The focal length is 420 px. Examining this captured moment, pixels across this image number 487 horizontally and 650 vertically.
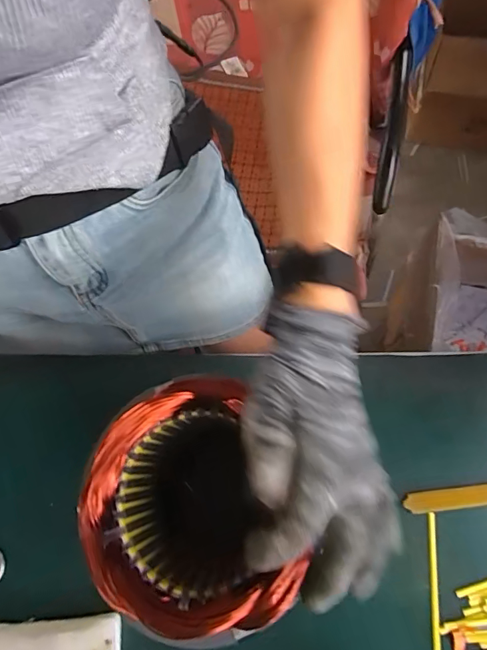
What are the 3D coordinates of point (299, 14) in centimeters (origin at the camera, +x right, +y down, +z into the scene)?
(3.4, -18.9, 24.9)

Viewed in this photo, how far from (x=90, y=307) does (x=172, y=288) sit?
0.302ft

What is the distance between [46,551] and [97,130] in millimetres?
386

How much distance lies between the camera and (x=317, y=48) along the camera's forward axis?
25.4 centimetres

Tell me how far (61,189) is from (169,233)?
5.53 inches

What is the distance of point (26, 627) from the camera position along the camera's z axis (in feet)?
1.208

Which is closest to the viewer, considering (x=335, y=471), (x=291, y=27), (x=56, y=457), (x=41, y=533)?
(x=335, y=471)

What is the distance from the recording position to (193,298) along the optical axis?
491 millimetres

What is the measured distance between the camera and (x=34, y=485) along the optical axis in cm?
44.8

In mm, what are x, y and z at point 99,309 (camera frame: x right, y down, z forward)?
(-146, -16, 425)

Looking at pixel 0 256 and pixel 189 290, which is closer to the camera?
pixel 0 256

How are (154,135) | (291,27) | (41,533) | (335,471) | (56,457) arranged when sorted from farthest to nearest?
(56,457) → (41,533) → (154,135) → (291,27) → (335,471)

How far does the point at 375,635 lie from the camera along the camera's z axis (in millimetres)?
395

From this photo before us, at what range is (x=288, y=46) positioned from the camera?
0.261m

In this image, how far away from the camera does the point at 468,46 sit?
4.202 ft

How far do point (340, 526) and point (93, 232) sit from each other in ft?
0.884

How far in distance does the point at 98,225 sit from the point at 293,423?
0.217m

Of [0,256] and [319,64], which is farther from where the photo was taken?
[0,256]

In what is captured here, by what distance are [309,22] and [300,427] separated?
0.241m

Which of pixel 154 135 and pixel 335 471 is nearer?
pixel 335 471

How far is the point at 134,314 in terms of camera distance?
0.463 meters

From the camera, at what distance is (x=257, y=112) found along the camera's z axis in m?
0.831

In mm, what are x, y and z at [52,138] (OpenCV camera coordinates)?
(-106, -104, 229)
